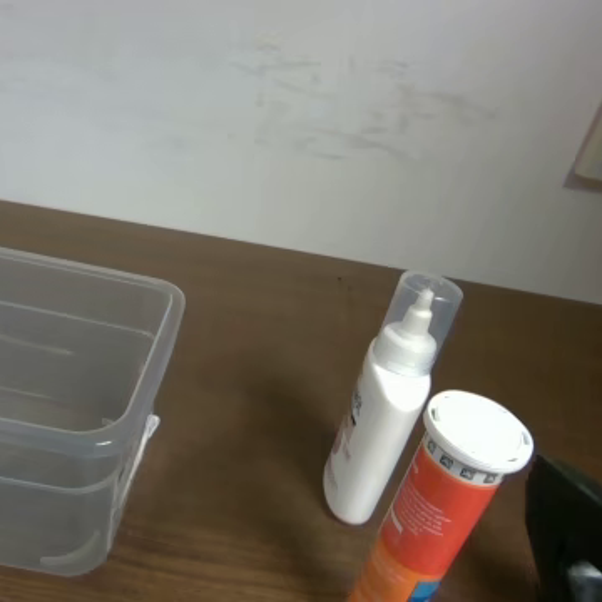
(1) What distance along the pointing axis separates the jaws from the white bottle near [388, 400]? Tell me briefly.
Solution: 146 millimetres from the fingertips.
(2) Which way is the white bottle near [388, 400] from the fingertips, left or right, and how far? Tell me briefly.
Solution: Best guess: 79 millimetres right.
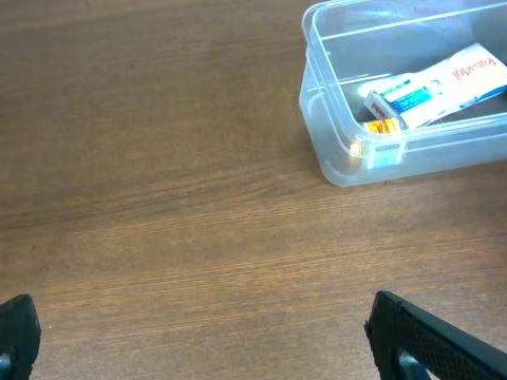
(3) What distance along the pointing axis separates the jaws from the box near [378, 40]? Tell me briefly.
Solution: 270 millimetres from the fingertips.
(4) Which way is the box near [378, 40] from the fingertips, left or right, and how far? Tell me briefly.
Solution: Best guess: 157 millimetres right.
